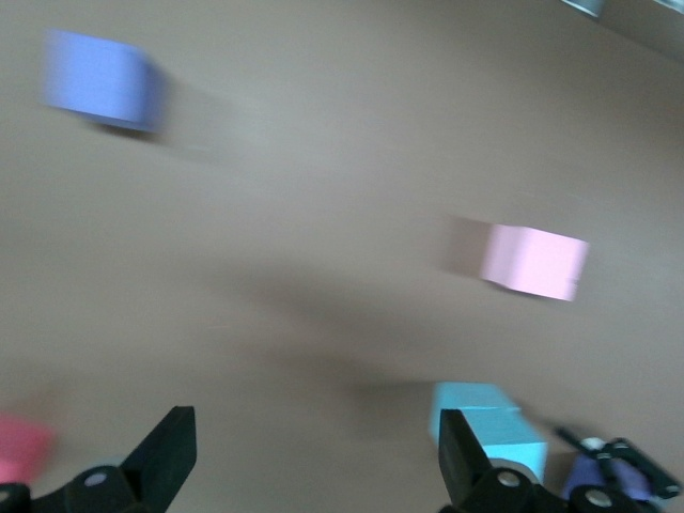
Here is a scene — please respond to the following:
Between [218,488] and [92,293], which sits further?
[218,488]

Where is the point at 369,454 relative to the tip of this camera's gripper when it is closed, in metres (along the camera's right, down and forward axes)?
(0.037, 0.155, 0.299)

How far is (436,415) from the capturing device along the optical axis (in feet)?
1.512

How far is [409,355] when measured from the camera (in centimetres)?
45.0

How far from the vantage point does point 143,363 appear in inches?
16.70

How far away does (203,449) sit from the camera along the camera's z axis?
1.458 ft

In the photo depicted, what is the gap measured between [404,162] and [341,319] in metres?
0.173

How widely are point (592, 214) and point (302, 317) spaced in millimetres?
331

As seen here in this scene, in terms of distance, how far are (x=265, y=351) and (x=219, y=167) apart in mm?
192

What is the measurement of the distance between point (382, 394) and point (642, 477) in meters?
0.257

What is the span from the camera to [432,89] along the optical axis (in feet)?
1.344

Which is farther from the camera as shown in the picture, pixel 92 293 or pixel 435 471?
pixel 435 471

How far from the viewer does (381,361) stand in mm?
448

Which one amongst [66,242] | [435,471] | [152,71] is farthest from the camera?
[435,471]

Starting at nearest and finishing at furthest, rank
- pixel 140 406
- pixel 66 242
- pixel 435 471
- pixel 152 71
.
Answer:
pixel 152 71
pixel 66 242
pixel 140 406
pixel 435 471

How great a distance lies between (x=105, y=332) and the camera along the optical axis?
16.38 inches

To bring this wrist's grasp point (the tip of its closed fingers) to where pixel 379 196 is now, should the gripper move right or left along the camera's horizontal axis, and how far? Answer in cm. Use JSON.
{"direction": "right", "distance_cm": 4.5}

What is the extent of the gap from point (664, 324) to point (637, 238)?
4.30 inches

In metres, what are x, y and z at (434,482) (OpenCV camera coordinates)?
(0.103, 0.257, 0.477)

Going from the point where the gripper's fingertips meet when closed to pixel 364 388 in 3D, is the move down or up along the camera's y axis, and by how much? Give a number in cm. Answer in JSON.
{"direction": "down", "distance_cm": 7.7}

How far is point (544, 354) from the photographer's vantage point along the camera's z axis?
0.465 metres

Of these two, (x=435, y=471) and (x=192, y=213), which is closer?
(x=192, y=213)

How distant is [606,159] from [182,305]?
0.469 meters

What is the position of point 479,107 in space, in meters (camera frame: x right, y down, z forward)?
(0.135, -0.155, 0.417)

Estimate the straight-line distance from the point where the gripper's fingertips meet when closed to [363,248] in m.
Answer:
0.275

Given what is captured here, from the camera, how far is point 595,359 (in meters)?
0.472

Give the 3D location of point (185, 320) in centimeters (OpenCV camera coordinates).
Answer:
(-16.3, 6.0, 42.2)
